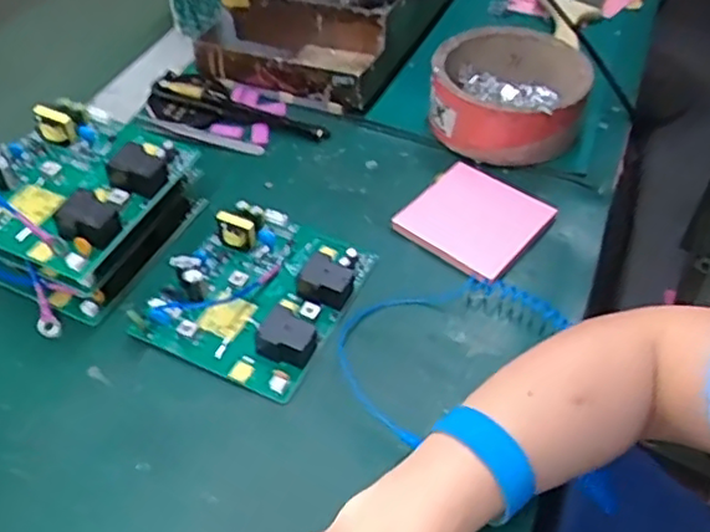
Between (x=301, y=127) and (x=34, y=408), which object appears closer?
(x=34, y=408)

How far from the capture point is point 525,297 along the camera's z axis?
1.460ft

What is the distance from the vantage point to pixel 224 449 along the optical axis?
38.8 centimetres

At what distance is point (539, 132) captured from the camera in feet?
1.714

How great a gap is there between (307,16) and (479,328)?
308 millimetres

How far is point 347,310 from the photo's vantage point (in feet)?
1.476

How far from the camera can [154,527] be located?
359 millimetres

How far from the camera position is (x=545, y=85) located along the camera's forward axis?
1.949ft

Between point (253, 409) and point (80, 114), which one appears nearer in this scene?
point (253, 409)

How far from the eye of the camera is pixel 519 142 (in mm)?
531

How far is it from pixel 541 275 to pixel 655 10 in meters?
0.511

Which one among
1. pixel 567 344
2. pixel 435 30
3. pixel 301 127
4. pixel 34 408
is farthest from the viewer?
pixel 435 30

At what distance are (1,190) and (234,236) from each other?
148mm

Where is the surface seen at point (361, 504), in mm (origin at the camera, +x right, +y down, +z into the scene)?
(3, 107, 312)

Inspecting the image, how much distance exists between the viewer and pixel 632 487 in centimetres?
51.6

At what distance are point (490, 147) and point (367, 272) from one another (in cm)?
15.2

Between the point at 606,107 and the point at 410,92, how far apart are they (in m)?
0.170

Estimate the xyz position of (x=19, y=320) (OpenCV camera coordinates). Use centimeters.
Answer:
(-21.5, 3.5, 44.6)

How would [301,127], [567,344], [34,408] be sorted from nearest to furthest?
[567,344] < [34,408] < [301,127]

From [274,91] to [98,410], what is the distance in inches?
12.29

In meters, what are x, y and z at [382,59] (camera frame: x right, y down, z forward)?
(0.022, -0.170, 0.573)

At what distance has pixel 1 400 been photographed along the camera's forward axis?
408mm

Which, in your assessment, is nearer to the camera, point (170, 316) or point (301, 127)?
point (170, 316)
